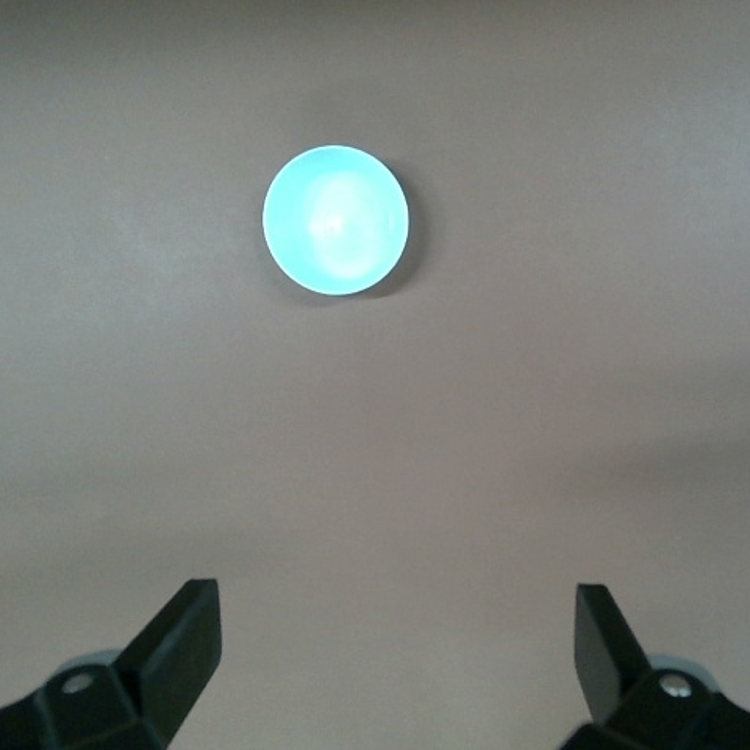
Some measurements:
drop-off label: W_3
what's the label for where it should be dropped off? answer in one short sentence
the drop-off label is W_3.
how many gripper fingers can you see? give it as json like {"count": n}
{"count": 2}
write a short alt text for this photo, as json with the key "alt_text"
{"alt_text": "a round, light turquoise object on a plain greyish surface, with two black gripper fingers at the bottom corners"}
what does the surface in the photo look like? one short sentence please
it's a plain, smooth surface in a greyish beige colour.
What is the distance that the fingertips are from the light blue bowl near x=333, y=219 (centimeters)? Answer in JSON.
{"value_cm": 42.4}
